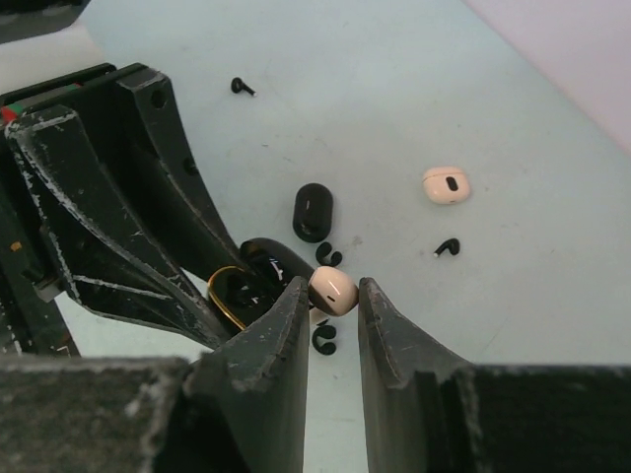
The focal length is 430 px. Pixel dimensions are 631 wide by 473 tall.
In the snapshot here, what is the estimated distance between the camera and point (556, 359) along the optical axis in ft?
1.366

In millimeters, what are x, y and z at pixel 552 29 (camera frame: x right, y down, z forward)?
(346, -303, 598)

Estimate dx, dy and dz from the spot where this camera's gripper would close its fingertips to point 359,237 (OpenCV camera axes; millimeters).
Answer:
(40, -17, 297)

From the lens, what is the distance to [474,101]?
57.9 cm

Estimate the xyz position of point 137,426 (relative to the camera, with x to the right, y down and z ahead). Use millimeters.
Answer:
(-14, 15, 35)

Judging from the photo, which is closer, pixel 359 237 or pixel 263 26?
pixel 359 237

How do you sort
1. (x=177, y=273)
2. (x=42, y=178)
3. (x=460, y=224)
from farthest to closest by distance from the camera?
(x=460, y=224) > (x=177, y=273) > (x=42, y=178)

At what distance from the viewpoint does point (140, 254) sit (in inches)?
7.02

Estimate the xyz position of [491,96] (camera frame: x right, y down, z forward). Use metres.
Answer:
(0.251, -0.200, 0.591)

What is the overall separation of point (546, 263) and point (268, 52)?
43.3cm

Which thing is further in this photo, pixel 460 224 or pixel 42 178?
pixel 460 224

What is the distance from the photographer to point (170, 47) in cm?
53.4

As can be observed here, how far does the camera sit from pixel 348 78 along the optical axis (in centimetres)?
56.0

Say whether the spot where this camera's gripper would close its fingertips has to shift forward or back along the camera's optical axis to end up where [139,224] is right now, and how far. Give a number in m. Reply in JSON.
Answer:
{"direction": "forward", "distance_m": 0.031}

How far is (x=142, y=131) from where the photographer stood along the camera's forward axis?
18.5 cm

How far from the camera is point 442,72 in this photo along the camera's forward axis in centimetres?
59.7

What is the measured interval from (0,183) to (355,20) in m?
0.572

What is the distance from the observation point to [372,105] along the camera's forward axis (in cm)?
54.3

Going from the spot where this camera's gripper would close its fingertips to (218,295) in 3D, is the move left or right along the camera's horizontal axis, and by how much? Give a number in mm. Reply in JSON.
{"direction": "left", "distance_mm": 49}

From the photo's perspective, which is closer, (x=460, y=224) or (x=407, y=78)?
(x=460, y=224)

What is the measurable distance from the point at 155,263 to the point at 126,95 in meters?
0.070

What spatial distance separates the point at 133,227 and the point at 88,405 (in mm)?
157

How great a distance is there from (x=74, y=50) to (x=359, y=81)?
0.434 metres

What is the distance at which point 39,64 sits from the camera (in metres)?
0.168

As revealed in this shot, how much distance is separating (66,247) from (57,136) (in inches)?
2.14

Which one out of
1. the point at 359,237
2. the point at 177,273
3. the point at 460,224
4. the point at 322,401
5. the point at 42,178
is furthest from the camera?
the point at 460,224

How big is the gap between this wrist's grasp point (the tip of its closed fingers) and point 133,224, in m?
0.090
